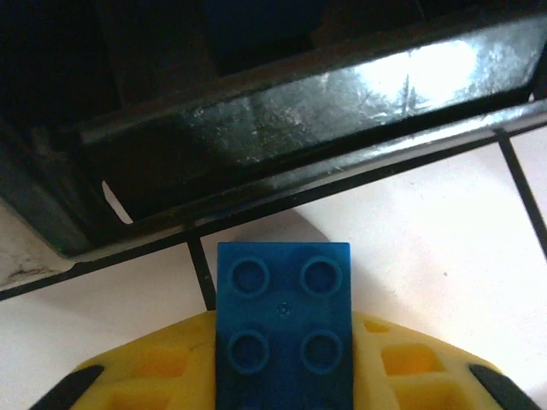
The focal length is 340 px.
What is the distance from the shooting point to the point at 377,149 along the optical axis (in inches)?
2.77

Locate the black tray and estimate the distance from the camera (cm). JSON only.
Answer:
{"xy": [299, 111], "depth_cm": 6.2}

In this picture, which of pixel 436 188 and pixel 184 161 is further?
pixel 436 188

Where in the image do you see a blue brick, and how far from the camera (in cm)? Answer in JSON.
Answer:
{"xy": [284, 325], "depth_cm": 7.4}

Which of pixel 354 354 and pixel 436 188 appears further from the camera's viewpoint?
pixel 436 188

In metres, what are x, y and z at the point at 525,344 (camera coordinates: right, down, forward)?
(0.073, 0.040, 0.096)

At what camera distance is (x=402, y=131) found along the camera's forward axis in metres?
0.070

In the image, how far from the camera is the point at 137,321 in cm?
9.6

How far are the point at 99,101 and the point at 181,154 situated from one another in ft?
0.133

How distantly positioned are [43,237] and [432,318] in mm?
99

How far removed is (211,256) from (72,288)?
0.041m

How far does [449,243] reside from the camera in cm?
10.0

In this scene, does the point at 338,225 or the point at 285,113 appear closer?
the point at 285,113

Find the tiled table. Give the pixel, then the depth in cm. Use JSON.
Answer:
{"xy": [444, 256], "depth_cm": 9.9}

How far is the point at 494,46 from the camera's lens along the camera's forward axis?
63 mm

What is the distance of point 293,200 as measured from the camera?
10.1 centimetres

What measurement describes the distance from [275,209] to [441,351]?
55 mm

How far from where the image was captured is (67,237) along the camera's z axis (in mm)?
64

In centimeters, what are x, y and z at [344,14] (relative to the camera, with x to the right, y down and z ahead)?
(2.2, -6.0, 10.4)

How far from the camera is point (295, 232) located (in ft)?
0.328
